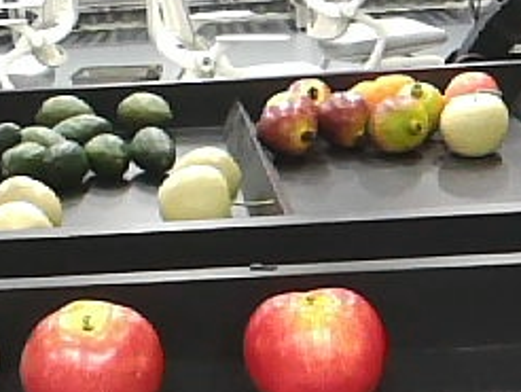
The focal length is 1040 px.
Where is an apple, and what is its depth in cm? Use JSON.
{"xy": [92, 369], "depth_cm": 68.6}
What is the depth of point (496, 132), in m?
1.293
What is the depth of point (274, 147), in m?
1.348
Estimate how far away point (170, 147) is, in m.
1.307
